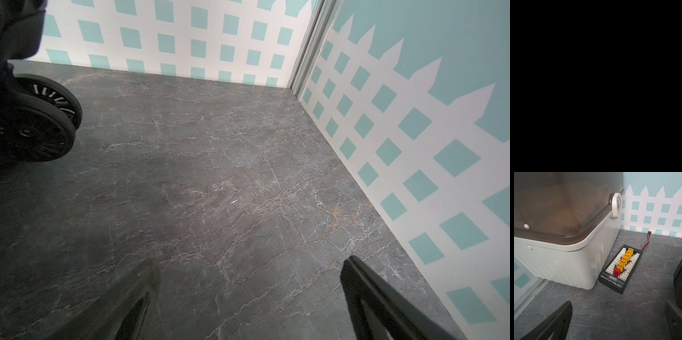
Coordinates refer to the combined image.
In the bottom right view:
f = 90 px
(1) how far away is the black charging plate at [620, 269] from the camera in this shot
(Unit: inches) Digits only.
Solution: 8.9
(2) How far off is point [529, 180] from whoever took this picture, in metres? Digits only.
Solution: 0.107
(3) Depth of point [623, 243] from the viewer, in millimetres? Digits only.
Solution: 333
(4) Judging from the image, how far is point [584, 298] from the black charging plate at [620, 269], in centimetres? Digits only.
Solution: 10.1
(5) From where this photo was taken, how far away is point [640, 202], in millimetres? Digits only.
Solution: 344
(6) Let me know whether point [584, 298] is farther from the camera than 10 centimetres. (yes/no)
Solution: yes
